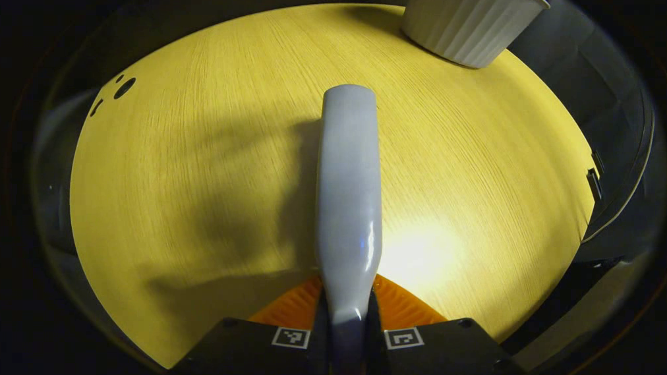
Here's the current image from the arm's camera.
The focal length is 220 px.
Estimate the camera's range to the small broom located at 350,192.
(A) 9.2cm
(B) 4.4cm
(A) 9.2cm
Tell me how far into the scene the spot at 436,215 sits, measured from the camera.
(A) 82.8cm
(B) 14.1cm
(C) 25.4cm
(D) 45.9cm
(B) 14.1cm
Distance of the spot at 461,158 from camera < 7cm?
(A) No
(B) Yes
(A) No
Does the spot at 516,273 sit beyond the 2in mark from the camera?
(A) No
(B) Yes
(B) Yes
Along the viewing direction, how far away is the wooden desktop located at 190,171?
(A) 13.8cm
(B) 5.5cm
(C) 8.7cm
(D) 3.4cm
(A) 13.8cm
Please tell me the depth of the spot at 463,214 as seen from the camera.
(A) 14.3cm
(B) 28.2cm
(A) 14.3cm
